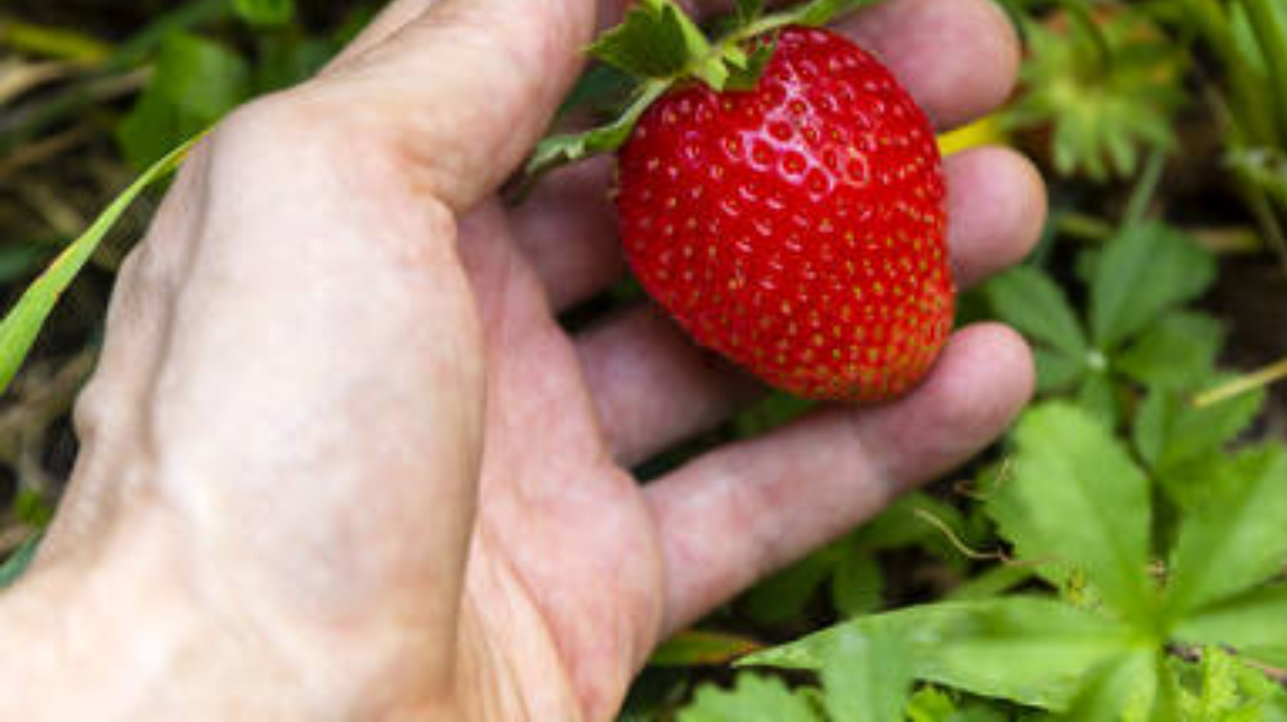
- nearest to cam (pixel (x=609, y=428)|pixel (x=139, y=290)): pixel (x=139, y=290)
- more remote of pixel (x=777, y=455) and pixel (x=381, y=156): pixel (x=777, y=455)
- depth reading for the red strawberry @ (x=794, y=219): 33 centimetres
- depth of the strawberry calyx @ (x=683, y=41): 32 centimetres
